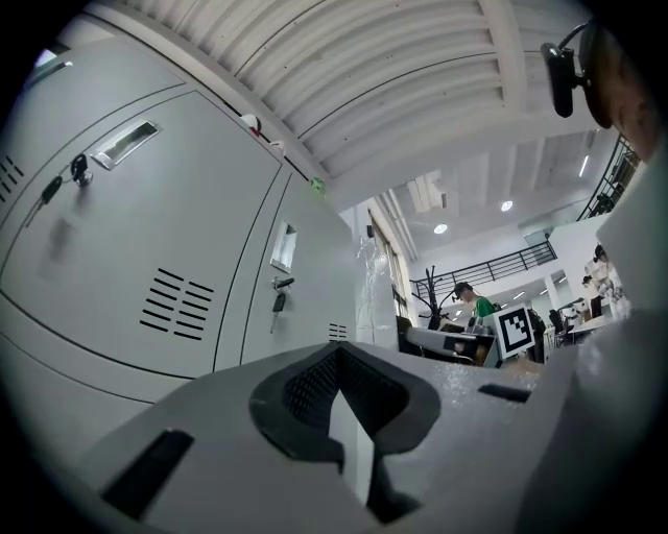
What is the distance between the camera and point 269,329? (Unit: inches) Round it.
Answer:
about 8 in
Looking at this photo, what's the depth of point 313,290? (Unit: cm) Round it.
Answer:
about 31 cm
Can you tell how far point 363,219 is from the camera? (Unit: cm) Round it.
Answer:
about 236 cm
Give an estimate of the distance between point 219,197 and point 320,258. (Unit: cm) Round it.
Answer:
about 23 cm
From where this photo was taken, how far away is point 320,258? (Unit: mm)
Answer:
about 358 mm
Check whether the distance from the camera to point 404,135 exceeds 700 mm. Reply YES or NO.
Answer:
YES
